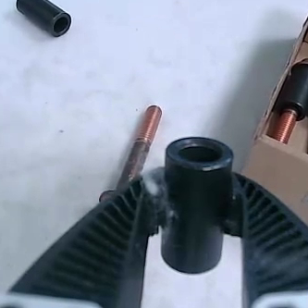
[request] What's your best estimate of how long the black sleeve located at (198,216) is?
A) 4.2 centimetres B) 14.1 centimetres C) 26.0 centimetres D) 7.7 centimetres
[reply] A
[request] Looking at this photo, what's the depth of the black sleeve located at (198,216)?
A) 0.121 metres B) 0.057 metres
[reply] A
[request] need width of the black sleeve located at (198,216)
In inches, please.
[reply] 0.7 inches.
